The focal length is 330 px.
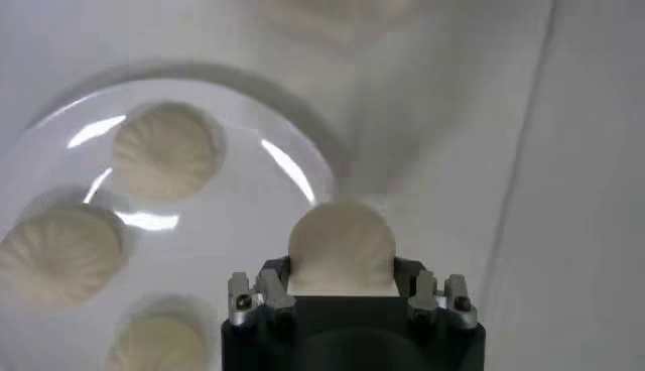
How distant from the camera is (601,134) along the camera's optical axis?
0.397 meters

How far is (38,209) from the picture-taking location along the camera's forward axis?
11.00 inches

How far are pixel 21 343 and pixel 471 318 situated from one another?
36.3 cm

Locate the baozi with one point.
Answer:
(341, 249)

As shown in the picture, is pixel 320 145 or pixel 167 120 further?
pixel 320 145

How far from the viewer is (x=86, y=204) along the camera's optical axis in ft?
0.954

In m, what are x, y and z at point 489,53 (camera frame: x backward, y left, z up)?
(-0.360, -0.179, 0.146)

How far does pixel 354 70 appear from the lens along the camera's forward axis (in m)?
0.333

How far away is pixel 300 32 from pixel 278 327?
0.274 meters

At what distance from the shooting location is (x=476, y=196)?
371mm

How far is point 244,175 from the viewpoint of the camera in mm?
316

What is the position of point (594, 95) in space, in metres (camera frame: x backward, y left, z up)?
(-0.390, -0.319, 0.109)

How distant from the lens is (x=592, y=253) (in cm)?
41.0

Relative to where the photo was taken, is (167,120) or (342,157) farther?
(342,157)

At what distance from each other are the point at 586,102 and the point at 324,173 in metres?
0.331

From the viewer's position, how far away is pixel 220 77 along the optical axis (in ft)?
1.013

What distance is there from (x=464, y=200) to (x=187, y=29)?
33.0cm
